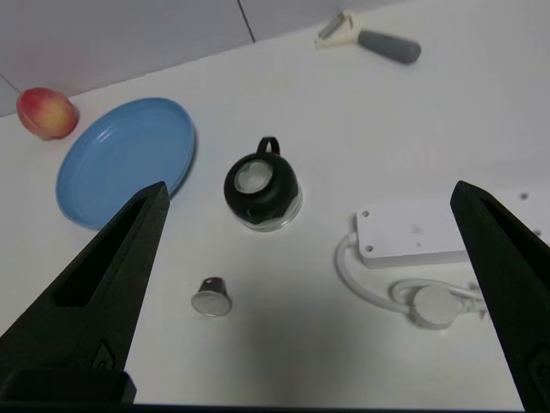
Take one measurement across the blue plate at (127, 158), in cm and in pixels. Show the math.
Physical span ≈ 20.3 cm
Edge pixels: (55, 191), (194, 129)
Span in the image = sqrt((194 - 55)^2 + (191 - 129)^2) = 152 px
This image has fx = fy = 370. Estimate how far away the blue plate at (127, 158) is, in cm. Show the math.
Distance = focal length * physical span / span in the image = 370 * 20.3 / 152 = 49.4 cm
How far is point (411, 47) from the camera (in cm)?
43.0
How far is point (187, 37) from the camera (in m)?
0.542
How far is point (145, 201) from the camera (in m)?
0.107
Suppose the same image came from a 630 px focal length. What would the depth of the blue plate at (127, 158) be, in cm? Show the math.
Distance = focal length * physical span / span in the image = 630 * 20.3 / 152 = 84.1 cm
